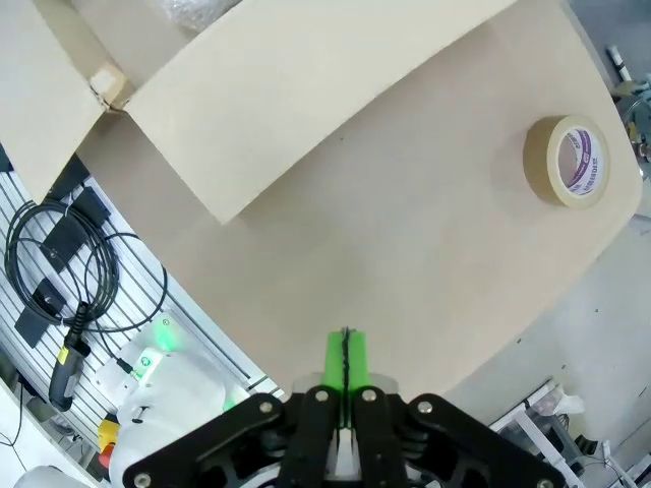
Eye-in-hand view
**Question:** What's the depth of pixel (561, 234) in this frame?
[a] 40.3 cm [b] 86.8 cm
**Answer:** a

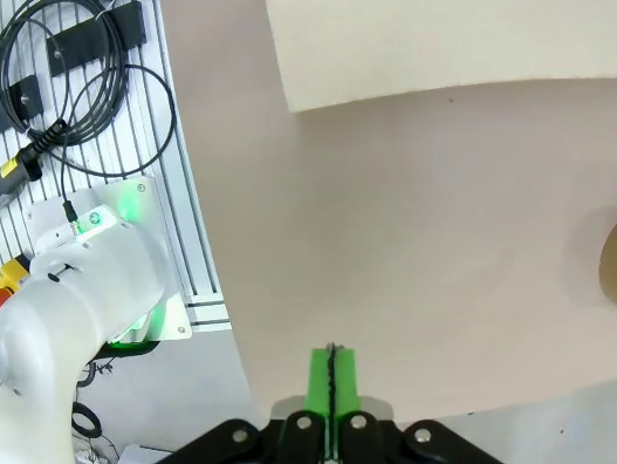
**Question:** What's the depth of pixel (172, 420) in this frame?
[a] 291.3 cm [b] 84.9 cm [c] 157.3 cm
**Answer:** c

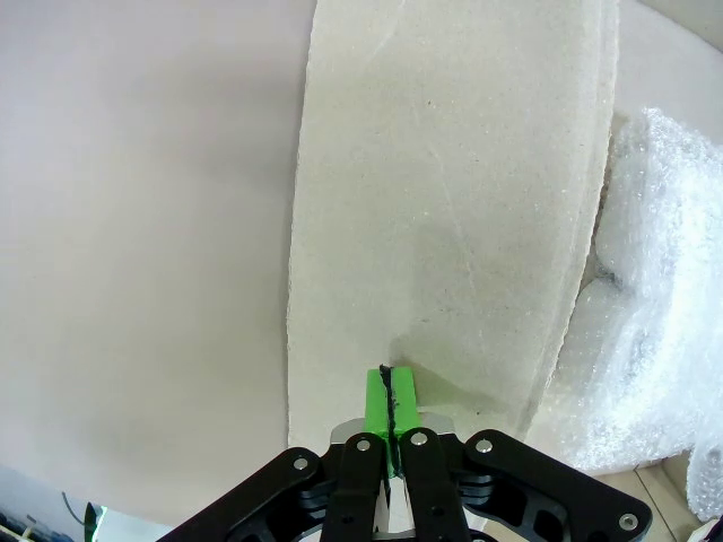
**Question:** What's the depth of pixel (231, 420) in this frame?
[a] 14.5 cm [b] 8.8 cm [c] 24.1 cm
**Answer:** c

